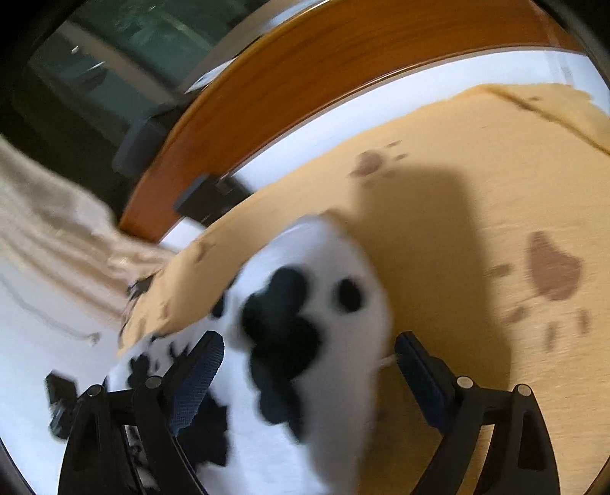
(1) Work out whether the point at <209, 359> or the point at <193, 174> is the more distant one.
Solution: As for the point at <209, 359> and the point at <193, 174>, the farther away is the point at <193, 174>.
(2) Work out whether the point at <455, 152> or the point at <461, 345> is the more distant one.
Solution: As for the point at <455, 152> and the point at <461, 345>, the farther away is the point at <455, 152>.
(3) Work out whether the point at <206, 293> or the point at <481, 352> is the more distant one.
Solution: As for the point at <206, 293> and the point at <481, 352>, the farther away is the point at <206, 293>.
(4) Depth estimate for the point at <493, 324>, please.
Solution: The camera depth at the point at <493, 324> is 8.5 cm.
